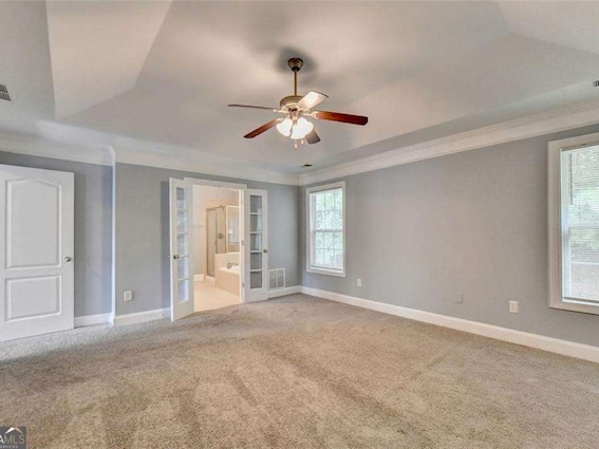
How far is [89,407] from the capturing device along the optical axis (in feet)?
6.88

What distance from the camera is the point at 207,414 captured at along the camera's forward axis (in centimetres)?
202

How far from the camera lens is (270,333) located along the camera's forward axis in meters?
3.65

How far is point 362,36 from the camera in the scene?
205 centimetres

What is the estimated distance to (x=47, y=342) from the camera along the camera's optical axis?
3.35 meters

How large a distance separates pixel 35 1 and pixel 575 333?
491cm

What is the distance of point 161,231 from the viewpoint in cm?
444

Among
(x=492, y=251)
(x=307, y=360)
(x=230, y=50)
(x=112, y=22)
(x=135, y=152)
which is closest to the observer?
(x=112, y=22)

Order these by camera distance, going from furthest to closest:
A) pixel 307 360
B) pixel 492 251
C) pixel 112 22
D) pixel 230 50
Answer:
pixel 492 251, pixel 307 360, pixel 230 50, pixel 112 22

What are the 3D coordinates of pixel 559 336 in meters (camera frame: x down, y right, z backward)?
(1.13, 2.63, -3.04)

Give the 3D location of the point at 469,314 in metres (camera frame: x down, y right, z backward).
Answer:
(1.10, 2.09, -3.69)

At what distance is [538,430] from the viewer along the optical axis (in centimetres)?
187

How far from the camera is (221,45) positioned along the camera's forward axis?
2124 millimetres

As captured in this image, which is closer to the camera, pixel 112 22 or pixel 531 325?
pixel 112 22

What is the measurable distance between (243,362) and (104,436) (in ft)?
4.00

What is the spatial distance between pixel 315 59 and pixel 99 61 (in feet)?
5.24

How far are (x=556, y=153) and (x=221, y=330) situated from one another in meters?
4.21

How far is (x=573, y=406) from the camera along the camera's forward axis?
2.13m

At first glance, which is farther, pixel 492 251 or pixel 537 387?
pixel 492 251

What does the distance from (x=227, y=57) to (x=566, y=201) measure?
11.4 ft

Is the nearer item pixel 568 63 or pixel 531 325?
pixel 568 63

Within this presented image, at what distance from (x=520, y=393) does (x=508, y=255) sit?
1600mm

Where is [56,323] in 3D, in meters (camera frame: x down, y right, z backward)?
(1.26, -3.08, -3.74)
